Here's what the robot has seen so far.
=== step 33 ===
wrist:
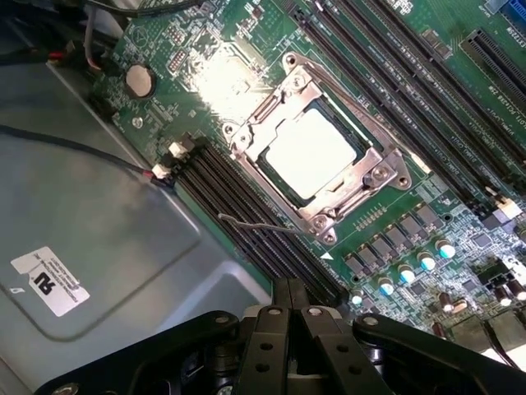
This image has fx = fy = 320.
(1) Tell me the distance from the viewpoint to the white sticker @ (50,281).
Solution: I'd say 5.4 in.
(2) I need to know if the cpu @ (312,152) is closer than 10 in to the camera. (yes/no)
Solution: yes
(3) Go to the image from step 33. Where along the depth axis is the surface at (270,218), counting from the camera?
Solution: I'd estimate 8.3 in.
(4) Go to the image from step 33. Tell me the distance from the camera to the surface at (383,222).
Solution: That's 7.6 in.
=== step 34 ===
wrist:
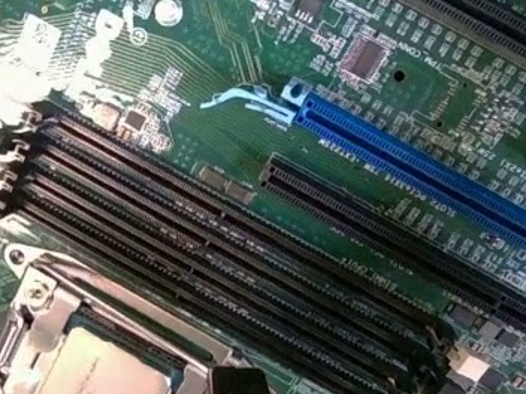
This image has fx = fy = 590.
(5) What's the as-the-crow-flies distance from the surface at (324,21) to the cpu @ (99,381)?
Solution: About 5.2 in apart.
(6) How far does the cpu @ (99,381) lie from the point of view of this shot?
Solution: Roughly 7.4 in from the viewpoint.
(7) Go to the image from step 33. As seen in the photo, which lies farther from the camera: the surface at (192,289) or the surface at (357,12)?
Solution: The surface at (192,289), I'd say.
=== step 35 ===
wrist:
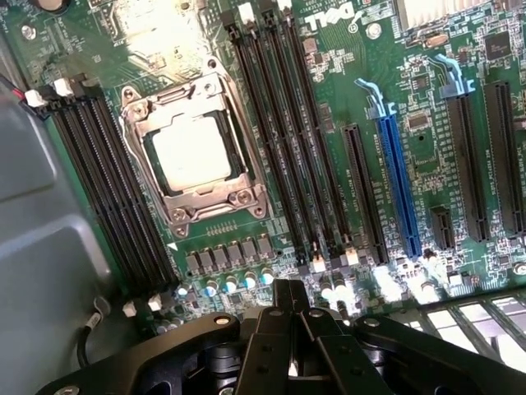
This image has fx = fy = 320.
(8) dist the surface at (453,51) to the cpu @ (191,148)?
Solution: It's about 6.2 in.
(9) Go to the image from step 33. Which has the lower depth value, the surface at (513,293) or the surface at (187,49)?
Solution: Going with the surface at (513,293).
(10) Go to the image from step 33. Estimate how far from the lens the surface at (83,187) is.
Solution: The depth is 7.2 in.
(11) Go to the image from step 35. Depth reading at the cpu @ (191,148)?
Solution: Roughly 7.8 in from the viewpoint.
